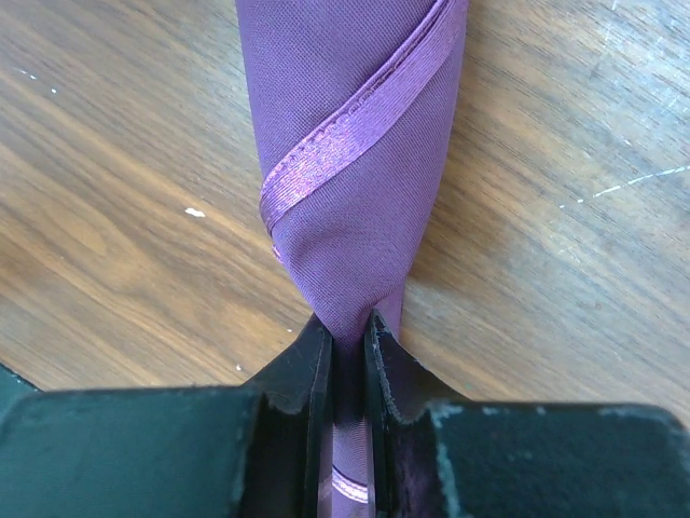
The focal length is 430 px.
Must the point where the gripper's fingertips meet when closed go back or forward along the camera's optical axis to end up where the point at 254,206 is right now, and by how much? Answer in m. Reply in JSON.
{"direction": "forward", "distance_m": 0.020}

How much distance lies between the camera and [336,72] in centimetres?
9.7

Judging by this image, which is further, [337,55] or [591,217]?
[591,217]

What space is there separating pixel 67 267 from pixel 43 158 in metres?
0.062

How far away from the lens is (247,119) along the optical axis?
0.151 metres

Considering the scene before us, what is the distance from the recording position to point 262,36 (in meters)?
0.098

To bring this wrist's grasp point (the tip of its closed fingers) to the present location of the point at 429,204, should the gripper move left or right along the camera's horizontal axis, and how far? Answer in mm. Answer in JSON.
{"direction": "right", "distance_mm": 22}

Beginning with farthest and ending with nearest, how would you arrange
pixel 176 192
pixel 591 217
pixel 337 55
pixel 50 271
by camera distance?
1. pixel 50 271
2. pixel 176 192
3. pixel 591 217
4. pixel 337 55

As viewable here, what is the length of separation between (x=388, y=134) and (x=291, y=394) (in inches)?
2.50

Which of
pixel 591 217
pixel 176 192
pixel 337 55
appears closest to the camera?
pixel 337 55

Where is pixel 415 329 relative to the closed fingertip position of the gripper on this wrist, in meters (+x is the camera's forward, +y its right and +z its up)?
(0.026, 0.027, -0.008)

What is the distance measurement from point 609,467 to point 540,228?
0.120m

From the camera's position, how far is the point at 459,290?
0.526ft

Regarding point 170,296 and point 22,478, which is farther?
point 170,296

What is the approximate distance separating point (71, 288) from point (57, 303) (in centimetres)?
2.2

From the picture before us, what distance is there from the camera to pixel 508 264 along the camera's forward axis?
0.489ft

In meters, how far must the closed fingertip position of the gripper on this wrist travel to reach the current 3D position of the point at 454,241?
0.046

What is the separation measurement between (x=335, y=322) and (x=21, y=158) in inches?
7.15

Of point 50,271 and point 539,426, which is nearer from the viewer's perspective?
point 539,426

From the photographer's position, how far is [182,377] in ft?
0.799

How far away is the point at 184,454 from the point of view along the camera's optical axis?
37 millimetres

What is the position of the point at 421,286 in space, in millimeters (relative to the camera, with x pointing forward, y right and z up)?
(164, 26, -8)

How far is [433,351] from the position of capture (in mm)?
178

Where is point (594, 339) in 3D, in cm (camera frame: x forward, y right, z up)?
(15.3, 8.8, -2.7)

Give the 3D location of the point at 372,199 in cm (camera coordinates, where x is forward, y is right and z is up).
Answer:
(10.7, 0.5, 1.7)

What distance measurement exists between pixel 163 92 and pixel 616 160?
0.155 m

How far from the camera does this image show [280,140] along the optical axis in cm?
10.5
